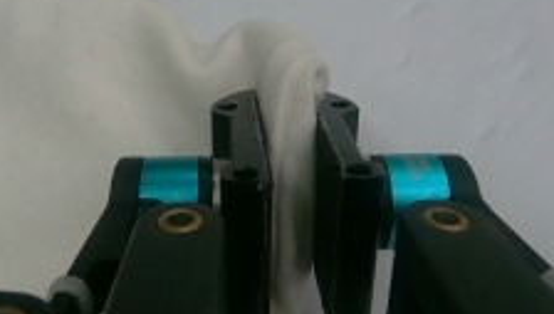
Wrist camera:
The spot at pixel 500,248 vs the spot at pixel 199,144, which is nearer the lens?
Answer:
the spot at pixel 500,248
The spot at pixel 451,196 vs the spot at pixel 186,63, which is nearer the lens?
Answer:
the spot at pixel 451,196
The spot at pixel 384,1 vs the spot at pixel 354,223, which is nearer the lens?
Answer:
the spot at pixel 354,223
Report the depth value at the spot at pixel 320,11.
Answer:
about 5.6 inches
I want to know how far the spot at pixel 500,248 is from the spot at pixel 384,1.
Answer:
about 3.6 inches
